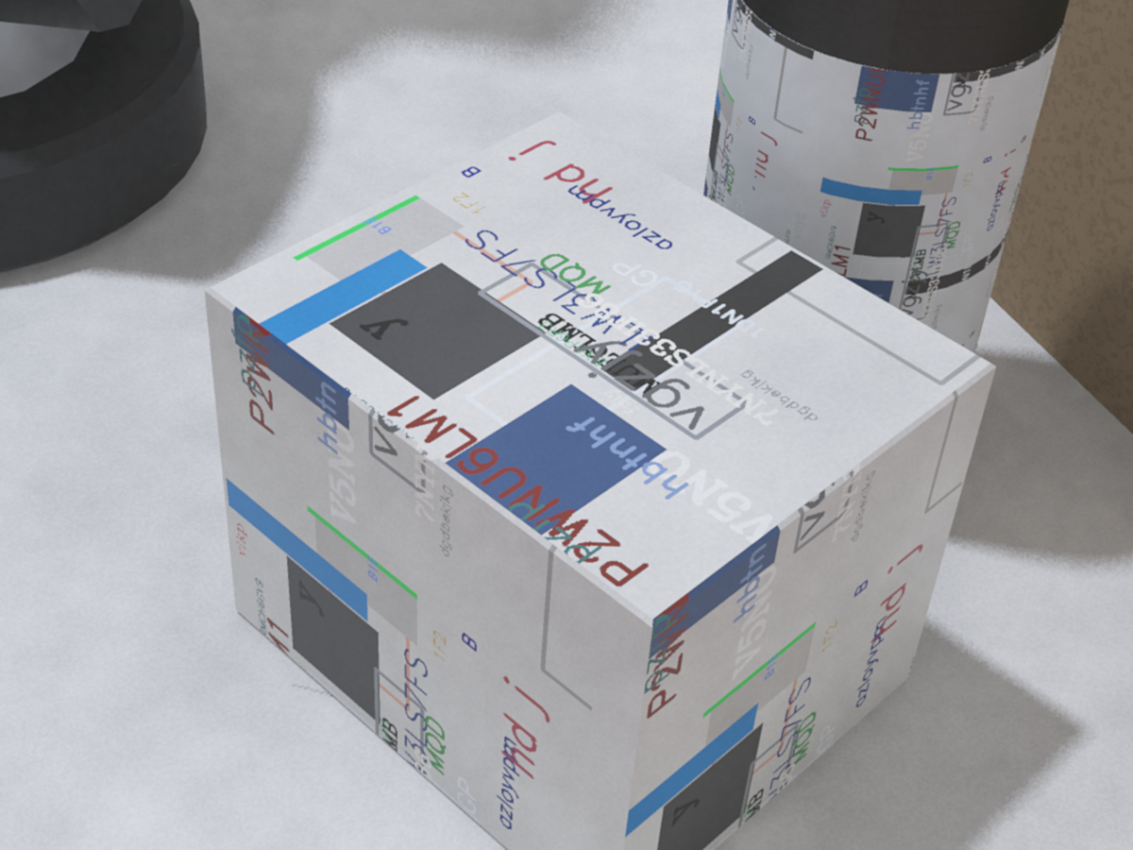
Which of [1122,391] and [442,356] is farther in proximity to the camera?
[1122,391]

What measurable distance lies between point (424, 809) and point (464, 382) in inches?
3.64

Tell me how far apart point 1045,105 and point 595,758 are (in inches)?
8.86

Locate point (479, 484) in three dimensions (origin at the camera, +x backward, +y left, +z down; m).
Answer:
(-0.298, 0.014, 0.010)

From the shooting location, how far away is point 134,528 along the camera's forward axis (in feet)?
1.34

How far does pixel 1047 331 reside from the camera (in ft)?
1.54

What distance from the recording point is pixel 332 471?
329mm

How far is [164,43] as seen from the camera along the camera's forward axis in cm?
49.6

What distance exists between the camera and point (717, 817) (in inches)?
13.53

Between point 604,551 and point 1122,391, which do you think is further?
point 1122,391

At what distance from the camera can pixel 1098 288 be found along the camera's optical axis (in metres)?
0.45

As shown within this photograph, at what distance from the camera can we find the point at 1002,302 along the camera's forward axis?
1.593 ft

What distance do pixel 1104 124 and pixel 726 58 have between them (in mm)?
109

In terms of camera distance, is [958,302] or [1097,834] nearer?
[1097,834]

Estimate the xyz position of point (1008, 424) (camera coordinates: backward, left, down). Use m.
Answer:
(-0.451, -0.110, 0.000)

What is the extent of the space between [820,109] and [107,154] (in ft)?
0.66

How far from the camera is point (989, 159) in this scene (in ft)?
1.20

